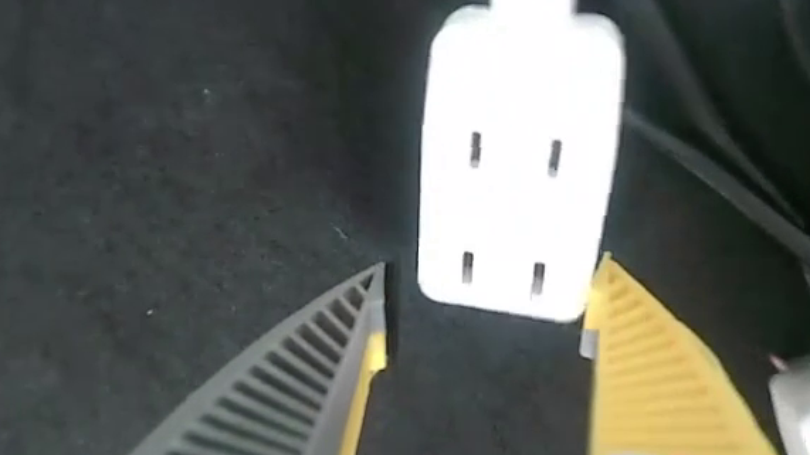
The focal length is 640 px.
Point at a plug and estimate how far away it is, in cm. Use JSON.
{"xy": [524, 92], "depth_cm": 9.8}
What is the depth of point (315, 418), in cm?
9.0
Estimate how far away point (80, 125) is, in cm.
11.9
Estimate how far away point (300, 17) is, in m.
0.110
